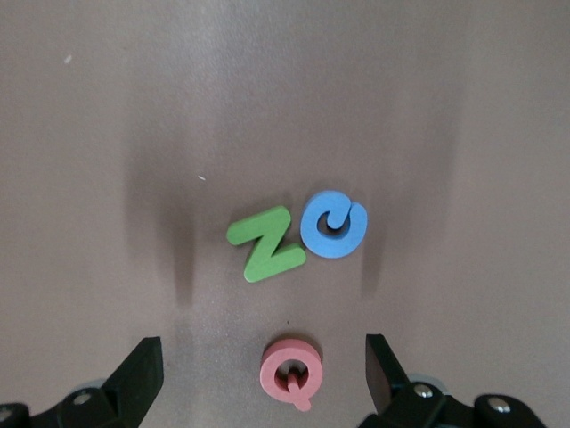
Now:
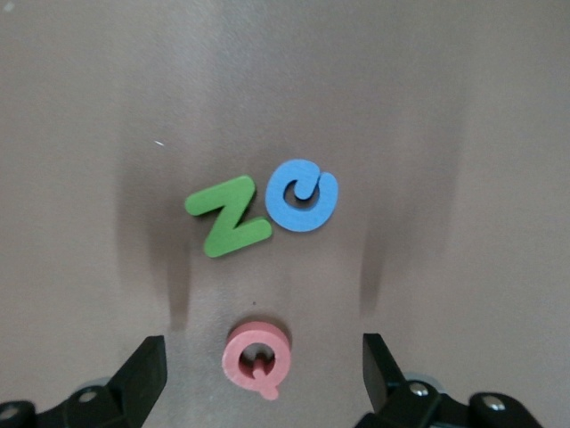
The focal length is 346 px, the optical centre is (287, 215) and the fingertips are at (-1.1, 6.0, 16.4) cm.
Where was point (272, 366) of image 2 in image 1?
[306, 380]
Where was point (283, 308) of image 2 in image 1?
[315, 326]
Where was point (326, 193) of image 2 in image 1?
[356, 222]
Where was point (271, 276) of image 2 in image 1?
[304, 298]
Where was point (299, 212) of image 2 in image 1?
[331, 241]
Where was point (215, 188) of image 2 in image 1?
[255, 220]
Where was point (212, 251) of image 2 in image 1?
[251, 276]
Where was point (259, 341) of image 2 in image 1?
[293, 357]
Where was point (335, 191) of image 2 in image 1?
[365, 221]
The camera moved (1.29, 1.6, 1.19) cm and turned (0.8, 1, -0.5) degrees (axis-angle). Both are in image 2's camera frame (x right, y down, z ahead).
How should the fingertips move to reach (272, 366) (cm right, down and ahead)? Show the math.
Match in image 1: (306, 380)
Lens distortion: small
With the camera's turn undone = (306, 380) rotated by (-0.8, -1, 0.5) degrees = (299, 386)
Parallax in x = 299 - 272 = 27 px
Pixels from centre = 299 - 287 = 12 px
Depth = (focal length * move right - pixels from centre * move ahead) / parallax = (346 * 1.29 - 12 * 1.19) / 27 = (446.34 - 14.28) / 27 = 432.06 / 27 = 16.0 cm
Right of the camera = (x - centre x) * depth / focal length = (272 - 287) * 16.0 / 346 = -0.7 cm
Down from the camera = (y - centre y) * depth / focal length = (366 - 215) * 16.0 / 346 = 7.0 cm
From the fingertips = (right, down, depth) - fingertips = (-0.7, 7.0, 16.0) - (-1.1, 6.0, 16.4) = (0.4, 1.0, -0.4) cm
Is that point where the fingertips would close? maybe
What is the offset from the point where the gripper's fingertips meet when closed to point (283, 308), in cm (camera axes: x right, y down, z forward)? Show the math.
Match in image 1: (315, 326)
Lens distortion: small
With the camera's turn undone = (315, 326) rotated by (-0.8, -1, 0.5) degrees = (308, 331)
Parallax in x = 308 - 283 = 25 px
Pixels from centre = 308 - 287 = 21 px
Depth = (focal length * move right - pixels from centre * move ahead) / parallax = (346 * 1.29 - 21 * 1.19) / 25 = (446.34 - 24.99) / 25 = 421.35 / 25 = 16.9 cm
Right of the camera = (x - centre x) * depth / focal length = (283 - 287) * 16.9 / 346 = -0.2 cm
Down from the camera = (y - centre y) * depth / focal length = (308 - 215) * 16.9 / 346 = 4.5 cm
From the fingertips = (right, down, depth) - fingertips = (-0.2, 4.5, 16.9) - (-1.1, 6.0, 16.4) = (0.9, -1.5, 0.5) cm
Is that point where the fingertips would close? maybe
